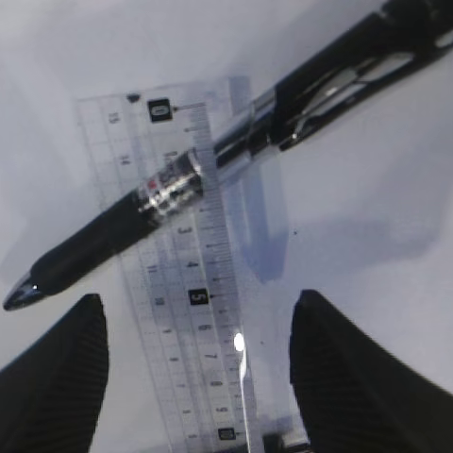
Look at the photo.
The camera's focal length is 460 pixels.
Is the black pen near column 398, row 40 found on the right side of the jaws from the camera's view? yes
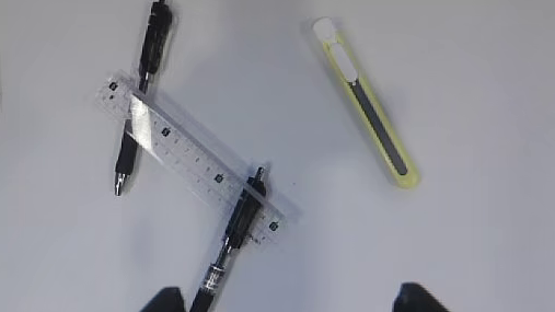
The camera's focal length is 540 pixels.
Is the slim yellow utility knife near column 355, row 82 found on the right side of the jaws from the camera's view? yes
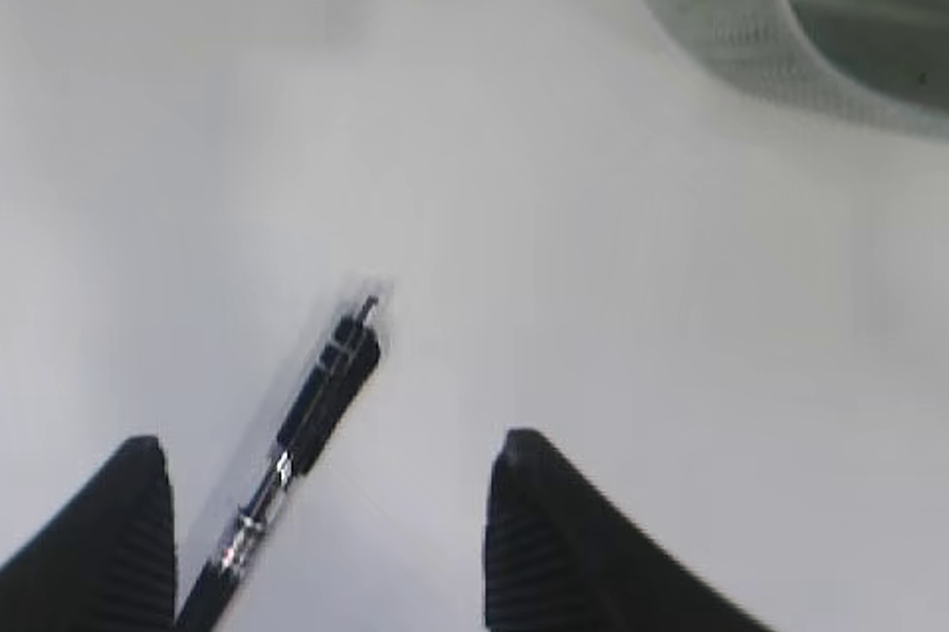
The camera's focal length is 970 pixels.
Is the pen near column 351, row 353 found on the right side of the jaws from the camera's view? yes
